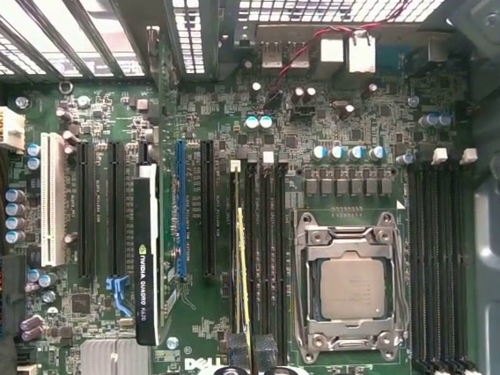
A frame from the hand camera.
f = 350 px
Horizontally in the image, the motherboard at (x=139, y=180) is, relative to the square silver CPU socket, to the left.
the on-screen vertical direction for getting the square silver CPU socket to the motherboard at (x=139, y=180) is up
